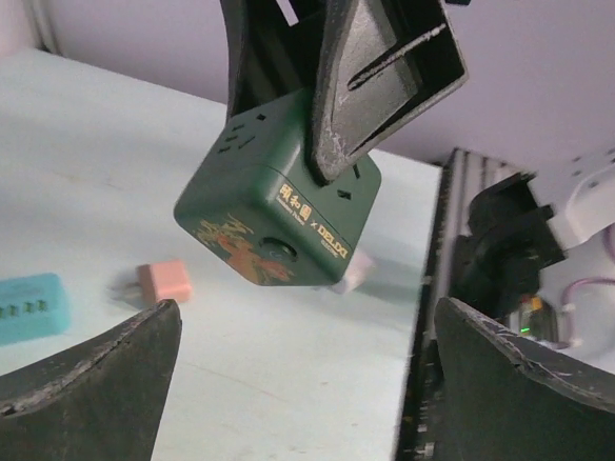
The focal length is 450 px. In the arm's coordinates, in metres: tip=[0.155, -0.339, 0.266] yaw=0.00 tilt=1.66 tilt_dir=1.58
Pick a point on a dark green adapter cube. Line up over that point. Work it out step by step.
Dark green adapter cube: pixel (279, 223)
Where the gripper would land: below the picture
Offset right in the picture ~ -0.012 m
Offset up in the picture ~ 0.023 m
Picture right, in the arm's axes = (cos(yaw), sin(yaw)) = (cos(0.00), sin(0.00)) = (1.000, 0.000)
Picture up, in the arm's axes = (-sin(yaw), cos(yaw)) = (0.000, 1.000)
Move = offset right * picture right + offset up * picture up = -0.012 * (1.000, 0.000) + 0.023 * (0.000, 1.000) = (-0.012, 0.023) m
Goal = tip + move = (0.155, -0.339) + (-0.012, 0.023) = (0.143, -0.316) m
Distance to move = sqrt((-0.012)**2 + 0.023**2) = 0.026 m
Lined up before moving (within 0.02 m)? 0.026 >= 0.02, so no
